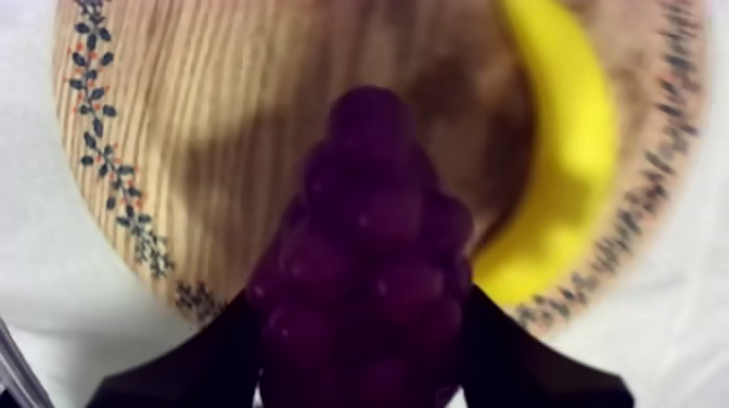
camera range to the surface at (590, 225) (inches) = 5.9
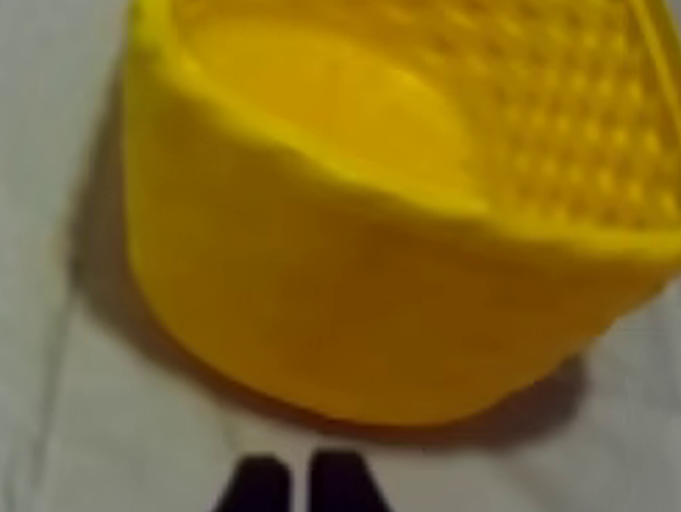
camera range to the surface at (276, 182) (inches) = 9.3
